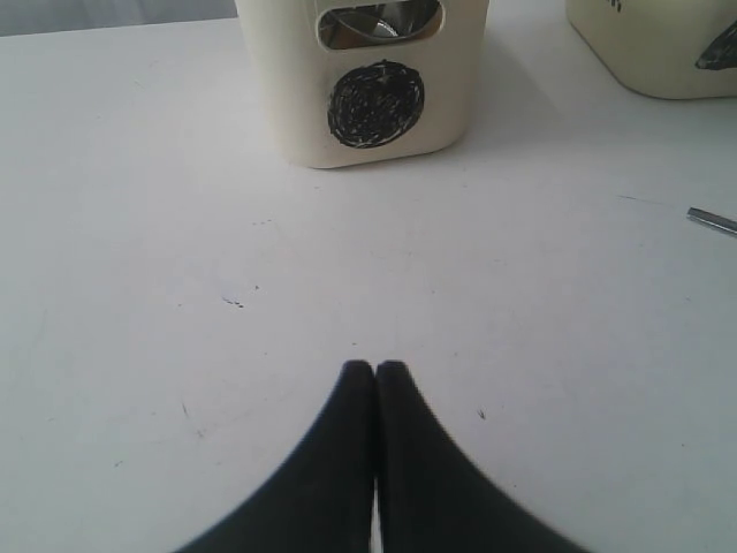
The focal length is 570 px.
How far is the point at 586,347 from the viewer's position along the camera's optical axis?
0.948 ft

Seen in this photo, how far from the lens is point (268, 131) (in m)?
0.461

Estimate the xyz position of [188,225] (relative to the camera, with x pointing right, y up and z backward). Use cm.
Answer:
(-11.8, 1.7, -37.5)

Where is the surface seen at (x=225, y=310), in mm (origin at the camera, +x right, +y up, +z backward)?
(-79, -33, -316)

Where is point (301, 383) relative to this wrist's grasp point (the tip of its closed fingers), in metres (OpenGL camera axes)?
(-0.034, -0.033, -0.158)

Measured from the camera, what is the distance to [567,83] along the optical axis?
0.506 metres

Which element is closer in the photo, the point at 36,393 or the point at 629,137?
the point at 36,393

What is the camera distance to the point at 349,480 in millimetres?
74

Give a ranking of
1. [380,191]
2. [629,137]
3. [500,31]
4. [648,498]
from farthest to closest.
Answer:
[500,31]
[629,137]
[380,191]
[648,498]

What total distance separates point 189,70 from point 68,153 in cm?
15.8

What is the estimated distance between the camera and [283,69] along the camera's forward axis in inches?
13.88

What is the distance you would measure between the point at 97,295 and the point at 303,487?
0.969 feet

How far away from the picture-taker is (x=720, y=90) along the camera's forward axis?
0.463m

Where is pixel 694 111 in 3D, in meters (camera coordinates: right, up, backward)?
(0.265, 0.113, -0.462)

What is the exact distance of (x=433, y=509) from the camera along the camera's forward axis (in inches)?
2.64

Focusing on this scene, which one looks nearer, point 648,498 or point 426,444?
point 426,444

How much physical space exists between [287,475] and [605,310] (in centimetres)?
27.0

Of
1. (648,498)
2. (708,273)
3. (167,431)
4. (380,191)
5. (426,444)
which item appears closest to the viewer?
(426,444)

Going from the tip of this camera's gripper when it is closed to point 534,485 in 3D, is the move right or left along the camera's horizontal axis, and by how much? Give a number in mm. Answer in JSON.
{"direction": "right", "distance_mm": 68}

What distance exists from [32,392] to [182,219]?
0.462 ft

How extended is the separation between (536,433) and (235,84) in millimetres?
413

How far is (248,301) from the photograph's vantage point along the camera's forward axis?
321 millimetres

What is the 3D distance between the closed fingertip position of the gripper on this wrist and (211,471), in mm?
157

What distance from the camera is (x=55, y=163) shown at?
43.8 centimetres

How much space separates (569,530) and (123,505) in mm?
180

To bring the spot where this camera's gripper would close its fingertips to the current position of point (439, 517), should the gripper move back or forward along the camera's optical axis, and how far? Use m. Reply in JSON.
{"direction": "back", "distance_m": 0.054}

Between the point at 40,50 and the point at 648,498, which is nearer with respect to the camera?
the point at 648,498
